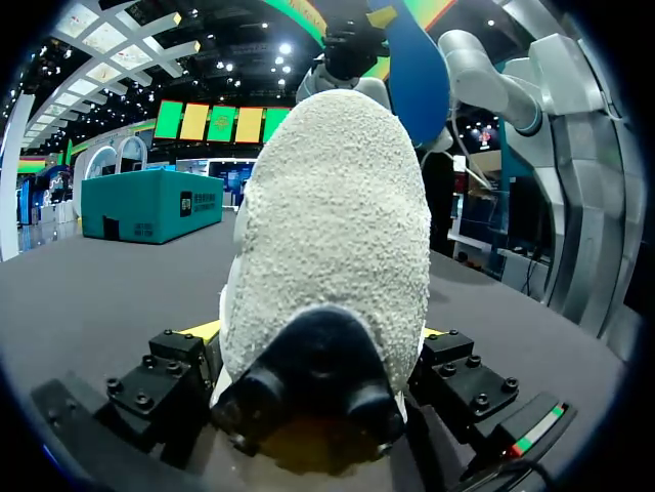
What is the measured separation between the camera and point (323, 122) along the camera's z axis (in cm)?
5.6

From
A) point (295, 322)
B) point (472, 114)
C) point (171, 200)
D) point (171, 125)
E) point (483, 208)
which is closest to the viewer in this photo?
point (295, 322)

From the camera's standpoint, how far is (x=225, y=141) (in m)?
5.295

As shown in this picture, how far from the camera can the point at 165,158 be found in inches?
193.72

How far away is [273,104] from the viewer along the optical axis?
17.355 ft

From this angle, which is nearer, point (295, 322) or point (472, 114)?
point (295, 322)

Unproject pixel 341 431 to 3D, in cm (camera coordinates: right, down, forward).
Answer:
(0.5, 4.7, 4.0)

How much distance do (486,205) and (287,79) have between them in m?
5.981

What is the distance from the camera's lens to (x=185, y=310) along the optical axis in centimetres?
15.2

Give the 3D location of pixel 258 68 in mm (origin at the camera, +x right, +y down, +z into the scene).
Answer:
(-1743, -4978, 4395)

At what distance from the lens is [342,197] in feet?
0.178

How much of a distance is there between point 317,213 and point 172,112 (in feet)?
24.709

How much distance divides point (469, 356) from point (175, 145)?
7218mm

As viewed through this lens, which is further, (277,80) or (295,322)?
(277,80)

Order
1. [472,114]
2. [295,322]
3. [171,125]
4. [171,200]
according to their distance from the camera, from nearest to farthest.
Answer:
[295,322] < [171,200] < [472,114] < [171,125]

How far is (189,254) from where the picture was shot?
29.7 cm

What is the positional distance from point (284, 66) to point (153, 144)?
457.3 centimetres

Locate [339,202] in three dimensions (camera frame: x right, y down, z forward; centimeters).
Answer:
(0.5, -1.1, 5.4)

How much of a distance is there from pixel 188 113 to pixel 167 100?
1.066 m

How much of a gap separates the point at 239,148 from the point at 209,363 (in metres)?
6.495

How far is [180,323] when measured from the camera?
13.2 cm

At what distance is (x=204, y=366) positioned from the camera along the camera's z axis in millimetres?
64
